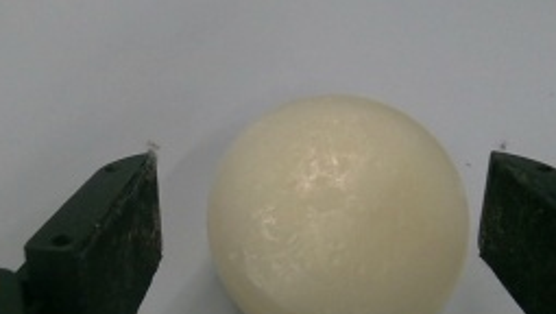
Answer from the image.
### What's the depth to point (175, 291) in millimeters? Return JSON.
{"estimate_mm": 139}

### What's the depth to point (354, 162) in millimeters? Return JSON.
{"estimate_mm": 118}

### What's the depth to point (123, 190) in millimeters? Return JSON.
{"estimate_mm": 82}

### What's the depth to the cream ball at (339, 223) in millimeters? Return JSON.
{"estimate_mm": 111}

### What's the depth to point (14, 203) in millimeters? Return JSON.
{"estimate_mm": 149}

